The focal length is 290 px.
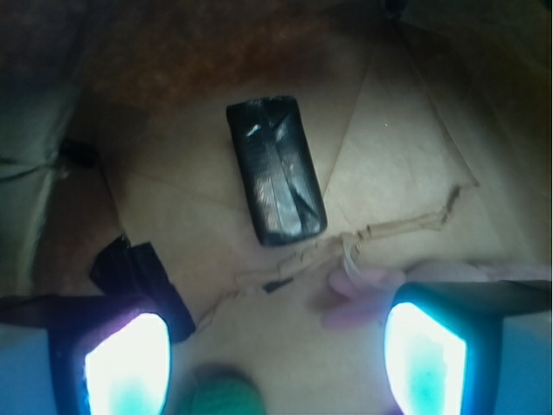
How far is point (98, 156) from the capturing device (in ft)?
0.425

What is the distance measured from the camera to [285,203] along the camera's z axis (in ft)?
0.274

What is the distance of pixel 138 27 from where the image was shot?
0.091m

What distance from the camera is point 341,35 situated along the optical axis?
0.122 meters

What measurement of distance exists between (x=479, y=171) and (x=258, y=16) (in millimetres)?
111

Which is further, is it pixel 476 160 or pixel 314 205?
pixel 476 160

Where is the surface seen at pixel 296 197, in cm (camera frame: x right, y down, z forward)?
(1.0, -0.4, 8.4)

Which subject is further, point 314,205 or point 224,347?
point 224,347

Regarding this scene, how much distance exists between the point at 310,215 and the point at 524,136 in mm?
97

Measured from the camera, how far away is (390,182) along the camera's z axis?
119 millimetres

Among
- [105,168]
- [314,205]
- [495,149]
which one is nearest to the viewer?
[314,205]

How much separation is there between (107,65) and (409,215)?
0.425 ft

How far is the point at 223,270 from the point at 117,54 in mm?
92

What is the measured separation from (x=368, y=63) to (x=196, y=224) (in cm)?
10.3

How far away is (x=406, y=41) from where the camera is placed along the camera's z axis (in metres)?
0.119

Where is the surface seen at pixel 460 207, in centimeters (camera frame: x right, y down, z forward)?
(8.3, -0.2, 11.5)

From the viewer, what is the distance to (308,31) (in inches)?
4.77

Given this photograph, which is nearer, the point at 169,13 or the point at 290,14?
the point at 169,13

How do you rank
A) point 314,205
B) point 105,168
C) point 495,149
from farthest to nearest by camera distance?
1. point 105,168
2. point 495,149
3. point 314,205

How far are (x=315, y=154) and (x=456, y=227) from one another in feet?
0.218

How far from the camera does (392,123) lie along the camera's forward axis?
0.119 meters

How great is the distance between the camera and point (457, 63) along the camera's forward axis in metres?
0.111

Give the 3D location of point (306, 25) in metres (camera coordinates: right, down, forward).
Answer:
(0.019, -0.081, 0.120)
